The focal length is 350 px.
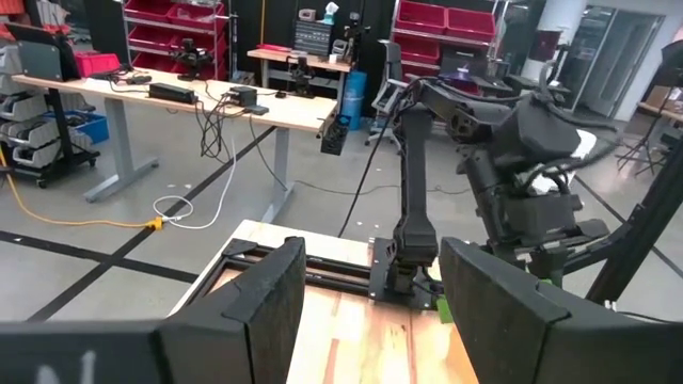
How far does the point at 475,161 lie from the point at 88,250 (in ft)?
7.31

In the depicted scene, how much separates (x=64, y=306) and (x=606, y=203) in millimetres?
4325

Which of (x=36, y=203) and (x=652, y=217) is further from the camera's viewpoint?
(x=36, y=203)

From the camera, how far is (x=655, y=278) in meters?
2.33

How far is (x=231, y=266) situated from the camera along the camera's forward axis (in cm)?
71.9

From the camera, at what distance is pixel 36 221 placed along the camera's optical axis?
2.08 meters

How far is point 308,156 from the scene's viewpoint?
3.50 m

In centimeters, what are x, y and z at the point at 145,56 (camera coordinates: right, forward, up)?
(-233.0, 401.5, 163.8)

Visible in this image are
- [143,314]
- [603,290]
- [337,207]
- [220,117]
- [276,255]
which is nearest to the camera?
[276,255]

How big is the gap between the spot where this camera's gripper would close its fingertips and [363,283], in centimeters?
63.0

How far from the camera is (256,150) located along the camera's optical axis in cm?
344.6

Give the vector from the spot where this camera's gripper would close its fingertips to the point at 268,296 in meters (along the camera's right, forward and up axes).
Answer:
(-0.025, -0.040, -0.001)

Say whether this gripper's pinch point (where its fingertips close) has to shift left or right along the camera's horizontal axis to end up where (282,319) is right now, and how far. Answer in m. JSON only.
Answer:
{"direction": "left", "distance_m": 0.024}

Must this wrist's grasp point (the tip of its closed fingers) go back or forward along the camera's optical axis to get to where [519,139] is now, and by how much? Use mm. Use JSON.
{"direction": "forward", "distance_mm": 238}

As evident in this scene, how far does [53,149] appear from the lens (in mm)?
2426

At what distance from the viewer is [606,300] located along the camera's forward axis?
62.6cm

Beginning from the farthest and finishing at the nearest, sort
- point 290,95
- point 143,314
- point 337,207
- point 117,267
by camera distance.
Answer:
1. point 337,207
2. point 290,95
3. point 117,267
4. point 143,314

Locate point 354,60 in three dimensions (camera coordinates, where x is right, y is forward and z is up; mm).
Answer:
(116, 3817, 1498)

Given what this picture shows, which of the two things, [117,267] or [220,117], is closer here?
[117,267]

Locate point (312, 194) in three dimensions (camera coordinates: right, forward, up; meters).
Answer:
(-0.262, 2.819, 0.008)

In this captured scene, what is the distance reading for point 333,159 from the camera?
3.53m

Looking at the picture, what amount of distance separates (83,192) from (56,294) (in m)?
1.04

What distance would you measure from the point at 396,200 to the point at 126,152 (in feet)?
6.96

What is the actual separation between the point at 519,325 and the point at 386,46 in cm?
379.6

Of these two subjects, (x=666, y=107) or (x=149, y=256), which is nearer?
(x=149, y=256)

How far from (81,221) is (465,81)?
3.59 metres

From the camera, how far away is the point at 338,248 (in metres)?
0.82
